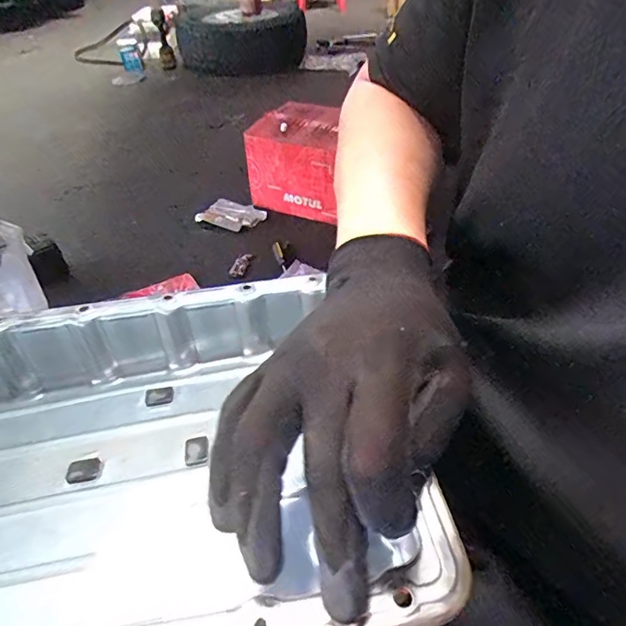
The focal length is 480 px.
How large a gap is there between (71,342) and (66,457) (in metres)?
0.086

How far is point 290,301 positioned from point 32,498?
0.709 ft

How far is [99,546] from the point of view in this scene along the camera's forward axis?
27.9 centimetres

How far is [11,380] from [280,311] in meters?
0.214

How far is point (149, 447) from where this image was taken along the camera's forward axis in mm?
332

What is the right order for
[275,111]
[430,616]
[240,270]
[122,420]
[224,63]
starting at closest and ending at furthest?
1. [430,616]
2. [122,420]
3. [240,270]
4. [275,111]
5. [224,63]

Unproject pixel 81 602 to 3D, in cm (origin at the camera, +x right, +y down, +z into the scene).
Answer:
(-12.2, 15.2, 25.5)

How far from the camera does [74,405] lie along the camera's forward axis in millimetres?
372

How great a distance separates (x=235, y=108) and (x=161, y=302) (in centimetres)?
234.3

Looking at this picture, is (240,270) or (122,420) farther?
(240,270)

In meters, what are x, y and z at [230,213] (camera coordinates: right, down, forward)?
(-0.241, -0.291, 1.411)

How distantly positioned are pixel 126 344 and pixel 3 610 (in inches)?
7.08

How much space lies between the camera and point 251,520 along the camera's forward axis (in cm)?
18.5

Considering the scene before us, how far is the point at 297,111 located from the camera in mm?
1421

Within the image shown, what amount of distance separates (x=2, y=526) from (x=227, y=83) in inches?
97.09

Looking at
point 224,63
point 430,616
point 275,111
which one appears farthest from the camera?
point 224,63

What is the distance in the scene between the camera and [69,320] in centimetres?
35.7

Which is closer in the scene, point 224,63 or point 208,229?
point 208,229

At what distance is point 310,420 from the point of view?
19.4 centimetres

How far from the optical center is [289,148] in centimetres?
129.4

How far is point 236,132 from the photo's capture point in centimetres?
205.3

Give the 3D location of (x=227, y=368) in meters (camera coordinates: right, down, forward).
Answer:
(-0.068, 0.044, 0.384)
